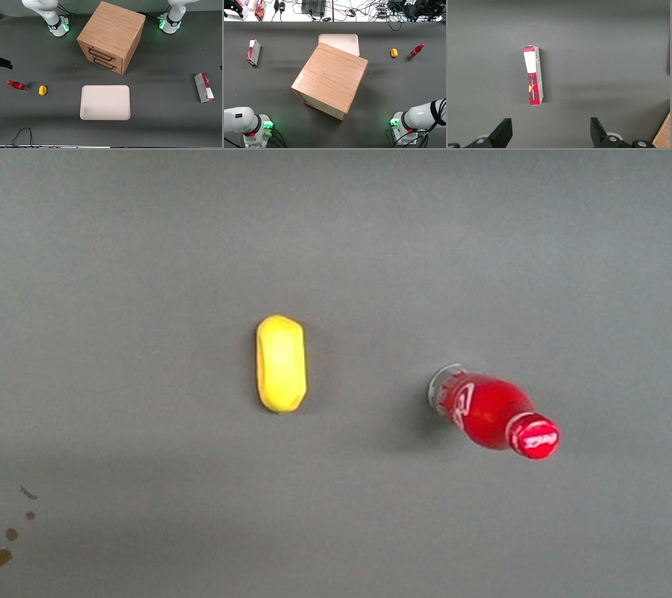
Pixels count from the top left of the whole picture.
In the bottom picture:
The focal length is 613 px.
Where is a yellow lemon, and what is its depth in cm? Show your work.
Location: (284, 362)
Endpoints: (281, 315), (281, 411)
Size in the image = 411 - 315 = 96 px
Actual size ≈ 8.1 cm
Distance = focal length * actual size / size in the image = 613 * 8.1 / 96 = 51.7 cm
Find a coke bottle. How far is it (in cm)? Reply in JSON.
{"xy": [488, 413], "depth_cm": 42.6}
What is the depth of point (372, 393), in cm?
55.4
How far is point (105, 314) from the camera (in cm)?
53.4
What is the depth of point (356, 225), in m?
0.521
